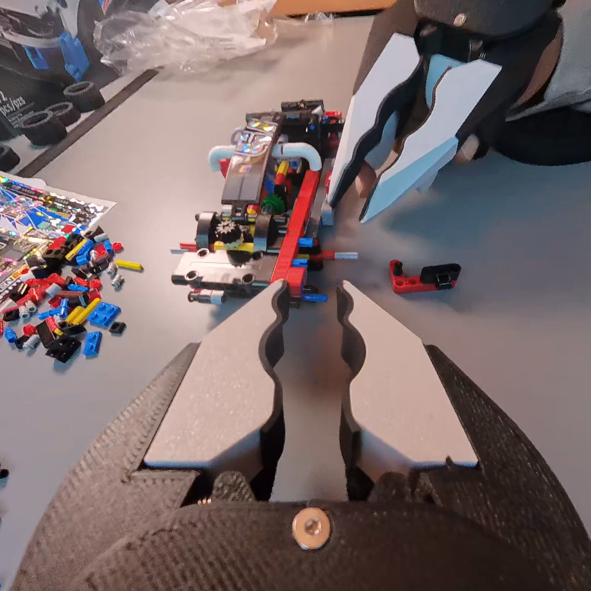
what depth is the grey worktop seen at (x=507, y=344) at
Measure in m. Just the number.
Answer: 0.167
what is distance of the surface at (x=369, y=363) to the camera
Measure in m. Just the number.
Answer: 0.086
Tell me if the small red-and-black assembly seen at (x=424, y=275) is beyond 0.08 metres from the camera.
Answer: Yes
i need the depth for the surface at (x=17, y=159)
Measure in m. Just the number.
Answer: 0.404
How far back from the lens is the surface at (x=119, y=110), in m? Just the number.
Answer: 0.454
Okay, the surface at (x=156, y=32) versus the surface at (x=437, y=94): which one's closer to the camera?
Answer: surface at (x=437, y=94)
Taking depth into account, what's the distance between the grey worktop seen at (x=507, y=344) and the small red-and-black assembly seen at (x=424, y=275), in m? Just the number.
Answer: 0.060
